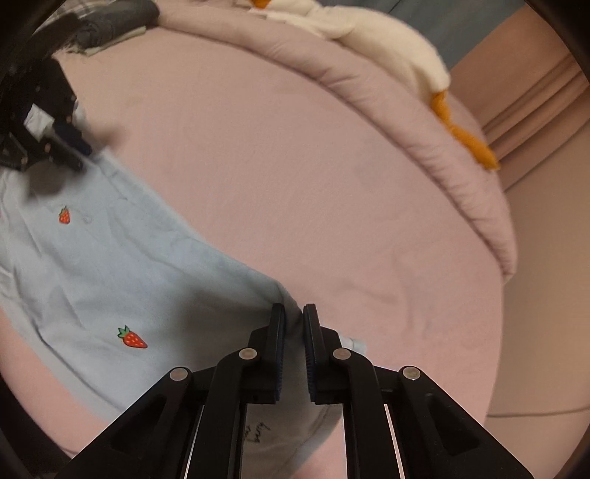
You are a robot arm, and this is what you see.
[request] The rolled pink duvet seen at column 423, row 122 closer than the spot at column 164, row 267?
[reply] No.
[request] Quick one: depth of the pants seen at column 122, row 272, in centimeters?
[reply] About 14.3 cm.
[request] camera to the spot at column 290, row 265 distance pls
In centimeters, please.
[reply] About 20.2 cm.
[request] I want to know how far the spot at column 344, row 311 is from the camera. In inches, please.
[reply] About 7.9 in.
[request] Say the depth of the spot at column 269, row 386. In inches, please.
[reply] About 2.6 in.
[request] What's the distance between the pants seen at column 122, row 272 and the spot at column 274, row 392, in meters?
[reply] About 0.156 m.
